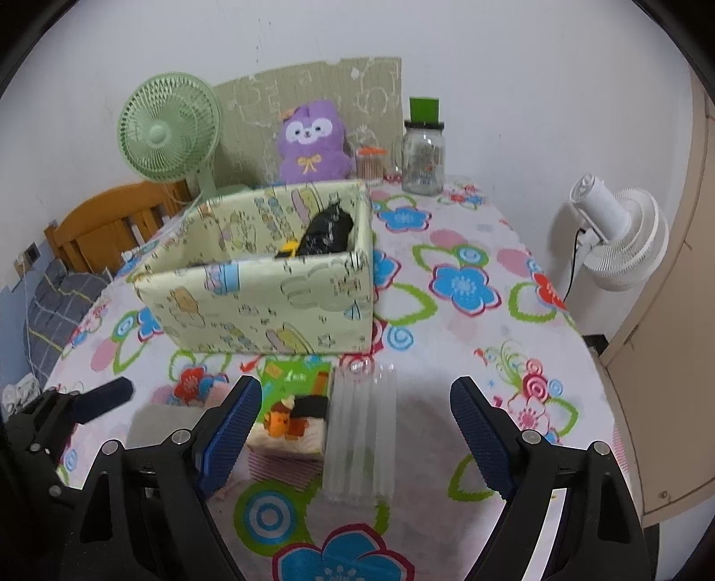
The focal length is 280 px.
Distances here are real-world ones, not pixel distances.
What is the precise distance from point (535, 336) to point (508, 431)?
0.196 m

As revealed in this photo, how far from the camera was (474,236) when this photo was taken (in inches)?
13.99

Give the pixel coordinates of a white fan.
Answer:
[621,237]

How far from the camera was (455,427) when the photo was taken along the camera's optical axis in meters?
0.173

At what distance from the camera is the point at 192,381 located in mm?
215

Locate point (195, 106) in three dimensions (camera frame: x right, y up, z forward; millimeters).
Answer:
(-257, 321, 297)

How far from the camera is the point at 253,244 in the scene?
0.310 meters

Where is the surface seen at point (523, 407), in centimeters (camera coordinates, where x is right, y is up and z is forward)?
(13.1, -7.9, 17.4)

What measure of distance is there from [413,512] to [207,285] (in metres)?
0.200

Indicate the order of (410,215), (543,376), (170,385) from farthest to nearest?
(410,215) > (170,385) > (543,376)

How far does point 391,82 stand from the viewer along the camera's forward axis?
42.3cm

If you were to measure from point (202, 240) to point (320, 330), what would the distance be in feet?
0.610

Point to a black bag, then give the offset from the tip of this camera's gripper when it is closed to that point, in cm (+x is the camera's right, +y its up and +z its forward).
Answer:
[329, 233], offset (-2.4, 10.0, 10.5)

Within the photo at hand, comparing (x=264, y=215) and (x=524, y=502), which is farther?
(x=264, y=215)

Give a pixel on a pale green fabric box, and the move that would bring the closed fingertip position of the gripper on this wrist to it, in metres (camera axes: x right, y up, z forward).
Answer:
[268,309], offset (-0.062, 0.035, 0.057)

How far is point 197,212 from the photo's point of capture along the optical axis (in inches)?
10.28

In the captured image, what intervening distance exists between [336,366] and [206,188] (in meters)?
0.491

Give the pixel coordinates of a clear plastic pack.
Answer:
[362, 438]

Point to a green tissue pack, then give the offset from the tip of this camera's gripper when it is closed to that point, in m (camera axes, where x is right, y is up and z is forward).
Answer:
(291,407), offset (-0.044, -0.031, 0.042)

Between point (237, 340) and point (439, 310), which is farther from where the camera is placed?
point (439, 310)

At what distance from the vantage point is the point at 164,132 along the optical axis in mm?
299

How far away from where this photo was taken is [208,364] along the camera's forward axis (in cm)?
22.8

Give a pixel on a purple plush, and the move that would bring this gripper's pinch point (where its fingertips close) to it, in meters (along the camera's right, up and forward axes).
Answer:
(313, 143), offset (-0.077, 0.331, 0.304)
